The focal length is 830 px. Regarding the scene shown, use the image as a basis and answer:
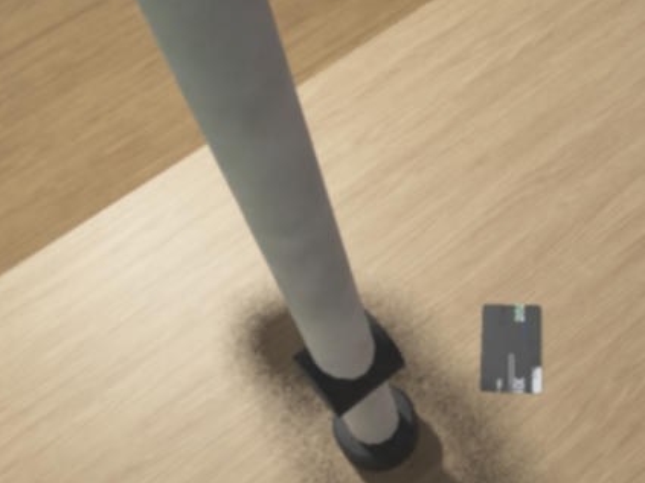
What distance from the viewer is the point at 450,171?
0.837 m

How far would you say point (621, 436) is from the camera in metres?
0.664

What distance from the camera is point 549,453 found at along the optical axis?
670 mm

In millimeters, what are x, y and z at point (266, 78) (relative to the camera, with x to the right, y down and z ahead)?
(-19, -58, 306)

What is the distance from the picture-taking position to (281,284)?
441 mm

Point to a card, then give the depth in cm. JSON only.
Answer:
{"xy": [511, 348], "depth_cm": 72.4}

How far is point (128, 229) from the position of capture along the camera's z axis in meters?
0.874

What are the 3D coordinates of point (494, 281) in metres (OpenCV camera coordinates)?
(0.161, 0.037, 0.763)

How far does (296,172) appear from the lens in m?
0.355

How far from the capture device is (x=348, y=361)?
526 mm

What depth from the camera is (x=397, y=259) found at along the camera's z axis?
0.796 m
